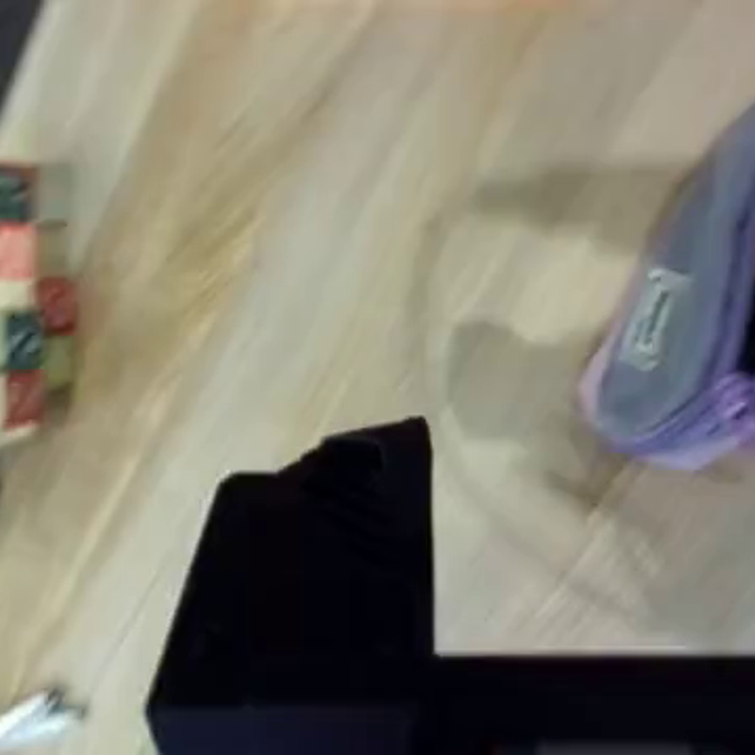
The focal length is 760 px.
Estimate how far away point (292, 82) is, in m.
0.399
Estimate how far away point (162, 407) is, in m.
0.449
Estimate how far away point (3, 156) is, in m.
0.456
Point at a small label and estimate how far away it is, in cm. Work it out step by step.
Location: (640, 342)
Endpoints: (636, 367), (667, 272)
Apparent span = sqrt((667 - 636)^2 + (367 - 272)^2) = 100 px
True span: about 4.1 cm
Distance = focal length * true span / apparent span = 760 * 4.1 / 100 = 31.2 cm
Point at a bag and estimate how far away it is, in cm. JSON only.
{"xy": [678, 407], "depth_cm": 28.7}
